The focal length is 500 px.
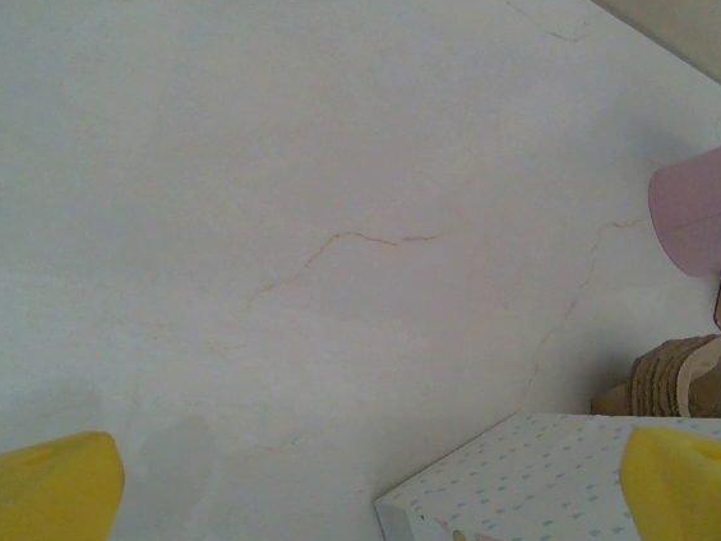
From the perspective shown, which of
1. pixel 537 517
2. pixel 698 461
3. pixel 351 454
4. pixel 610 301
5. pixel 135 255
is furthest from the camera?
pixel 610 301

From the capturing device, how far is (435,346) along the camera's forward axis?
0.286 meters

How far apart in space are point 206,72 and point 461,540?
0.796ft

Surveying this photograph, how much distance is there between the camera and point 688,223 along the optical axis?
16.22 inches

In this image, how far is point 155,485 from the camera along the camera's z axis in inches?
7.87

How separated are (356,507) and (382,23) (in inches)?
11.33

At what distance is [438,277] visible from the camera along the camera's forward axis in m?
0.298

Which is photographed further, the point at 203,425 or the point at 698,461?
the point at 203,425

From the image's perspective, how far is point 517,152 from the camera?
363 millimetres

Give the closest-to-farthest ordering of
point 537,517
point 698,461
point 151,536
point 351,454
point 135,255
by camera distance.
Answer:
point 698,461
point 537,517
point 151,536
point 135,255
point 351,454

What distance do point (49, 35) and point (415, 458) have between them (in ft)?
0.872

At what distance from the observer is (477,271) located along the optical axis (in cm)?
31.6

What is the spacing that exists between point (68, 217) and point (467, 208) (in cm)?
22.4

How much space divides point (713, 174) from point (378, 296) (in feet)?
1.031

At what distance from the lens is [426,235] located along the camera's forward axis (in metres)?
0.302

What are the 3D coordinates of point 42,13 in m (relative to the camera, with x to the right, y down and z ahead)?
(-0.141, -0.114, 0.221)

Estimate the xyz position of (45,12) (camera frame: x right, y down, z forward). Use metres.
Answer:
(-0.141, -0.115, 0.222)

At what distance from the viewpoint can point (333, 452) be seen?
24.0 centimetres

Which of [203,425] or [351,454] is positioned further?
[351,454]

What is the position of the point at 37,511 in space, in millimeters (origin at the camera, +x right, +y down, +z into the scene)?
(-47, 35, 73)

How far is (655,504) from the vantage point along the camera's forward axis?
0.084 m

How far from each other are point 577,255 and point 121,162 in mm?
307

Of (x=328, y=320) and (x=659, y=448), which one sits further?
(x=328, y=320)
